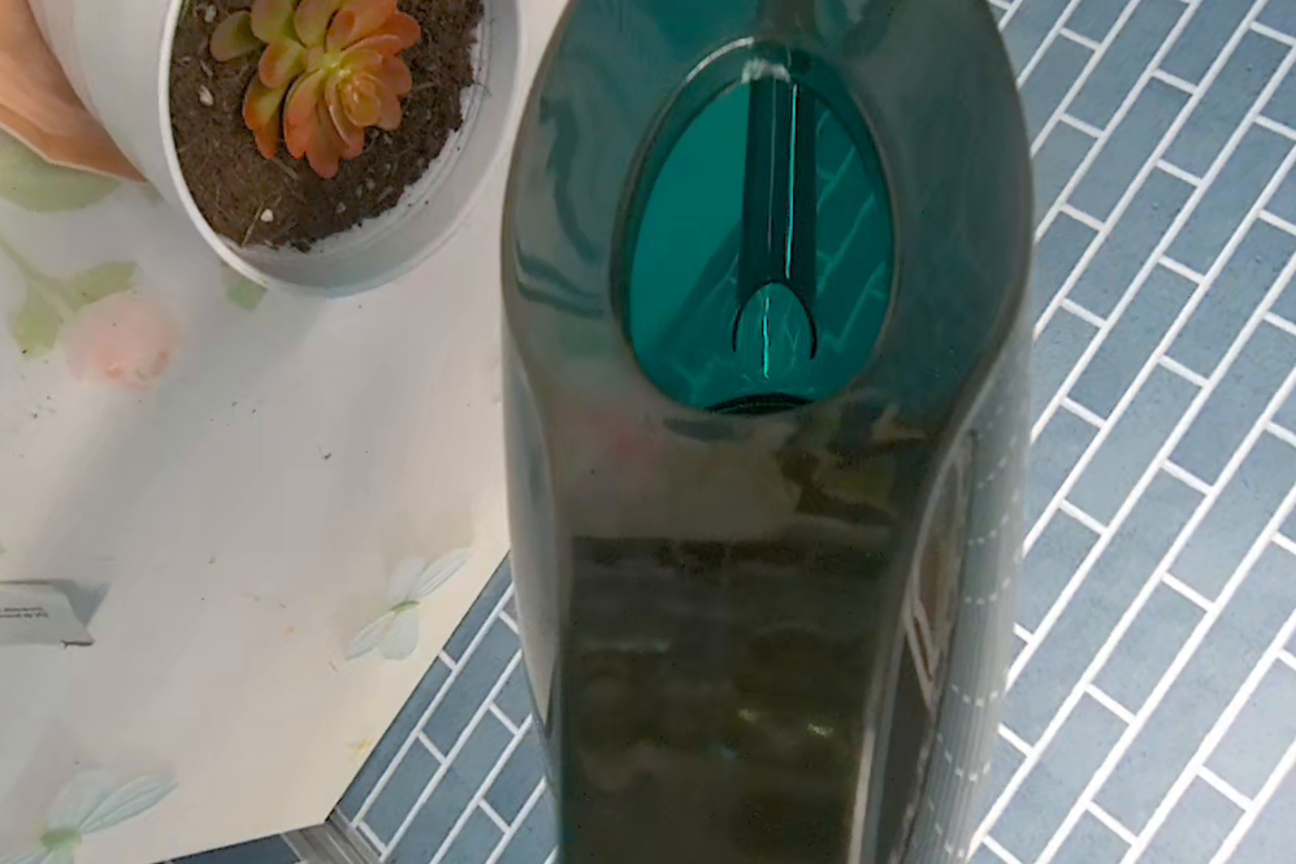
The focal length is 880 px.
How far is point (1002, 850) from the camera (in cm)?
62.1
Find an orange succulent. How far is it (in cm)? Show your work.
Location: (333, 24)
Endpoints: (249, 91), (406, 14)
Span in pixels = √((406 − 249)² + (91 − 14)²) = 175 px
Real span ≈ 5.3 cm
Depth = focal length × real span / span in pixels = 880 × 5.3 / 175 = 26.7 cm
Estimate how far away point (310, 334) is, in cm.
46.2
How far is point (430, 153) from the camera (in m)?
0.322
